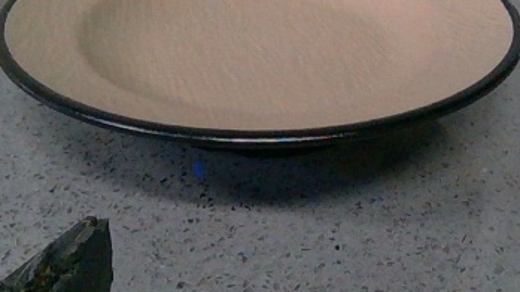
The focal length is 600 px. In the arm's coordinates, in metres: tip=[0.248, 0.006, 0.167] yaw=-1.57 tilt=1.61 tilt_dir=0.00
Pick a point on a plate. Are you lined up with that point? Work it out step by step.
Plate: at (242, 39)
Spot straight below the gripper: below the image
Error right in the image ≈ -0.033 m
Error up in the image ≈ 0.199 m
Image right, in the arm's axes = (cos(yaw), sin(yaw)) = (cos(-1.57), sin(-1.57)) = (0.001, -1.000)
Image up, in the arm's axes = (-sin(yaw), cos(yaw)) = (1.000, 0.001)
Move = error right × image right + error up × image up = -0.033 × (0.001, -1.000) + 0.199 × (1.000, 0.001) = (0.199, 0.033) m
Target = tip + move = (0.248, 0.006) + (0.199, 0.033) = (0.447, 0.039) m
Distance to move = √(0.199² + 0.033²) = 0.202 m
Lined up (within 0.02 m)? 0.202 ≥ 0.02, so no
